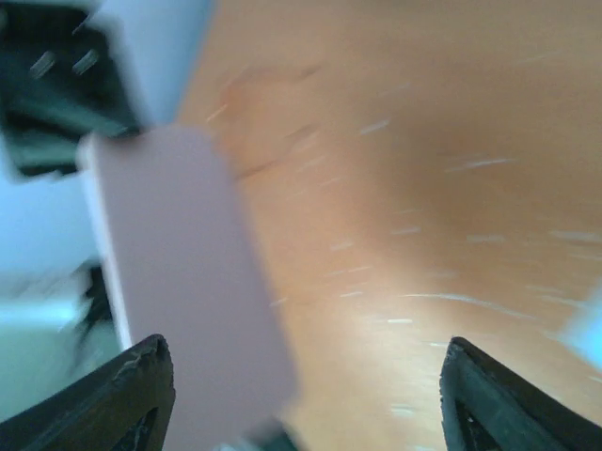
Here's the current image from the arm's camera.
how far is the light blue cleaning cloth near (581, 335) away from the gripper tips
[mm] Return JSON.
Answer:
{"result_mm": 229}
